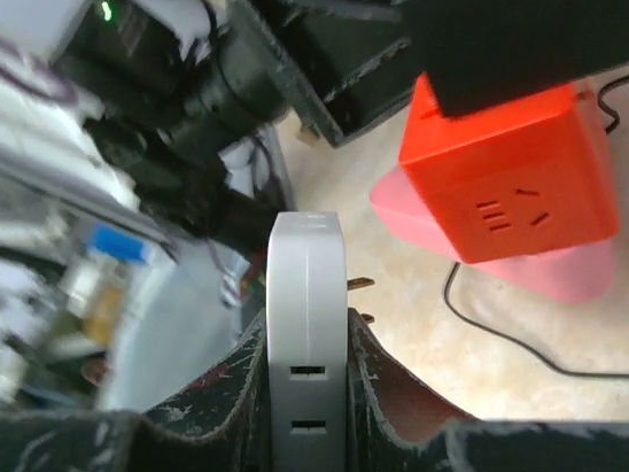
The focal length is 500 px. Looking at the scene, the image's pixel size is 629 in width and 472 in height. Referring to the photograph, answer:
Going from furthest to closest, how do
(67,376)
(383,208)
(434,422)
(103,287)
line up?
(67,376) > (103,287) > (383,208) > (434,422)

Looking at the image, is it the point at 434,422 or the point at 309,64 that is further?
the point at 309,64

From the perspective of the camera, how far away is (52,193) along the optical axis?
804 mm

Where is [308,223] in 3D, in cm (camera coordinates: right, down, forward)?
(-0.1, -0.3, 11.9)

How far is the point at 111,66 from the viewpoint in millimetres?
285

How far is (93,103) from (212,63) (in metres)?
0.119

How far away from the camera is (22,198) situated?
2.615ft

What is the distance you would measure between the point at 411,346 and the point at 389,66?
17.0 centimetres

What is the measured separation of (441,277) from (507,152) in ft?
0.544

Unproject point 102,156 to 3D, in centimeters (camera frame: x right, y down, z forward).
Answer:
(-15.8, -5.9, 37.6)

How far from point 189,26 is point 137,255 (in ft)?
1.900

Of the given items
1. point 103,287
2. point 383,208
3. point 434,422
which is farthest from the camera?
point 103,287

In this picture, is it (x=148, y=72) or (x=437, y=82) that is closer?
(x=437, y=82)

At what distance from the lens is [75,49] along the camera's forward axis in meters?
0.272

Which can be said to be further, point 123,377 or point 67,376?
point 67,376

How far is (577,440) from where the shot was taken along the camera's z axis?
3.3 centimetres

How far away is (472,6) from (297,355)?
10.8 cm

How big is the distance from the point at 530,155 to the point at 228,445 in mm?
129

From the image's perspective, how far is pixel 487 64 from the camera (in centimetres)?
14.8

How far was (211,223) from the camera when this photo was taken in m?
0.508

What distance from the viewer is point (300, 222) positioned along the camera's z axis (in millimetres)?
120

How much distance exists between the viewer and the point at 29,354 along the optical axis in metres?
3.028

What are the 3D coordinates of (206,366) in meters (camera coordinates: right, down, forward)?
(-0.126, 0.152, 0.575)
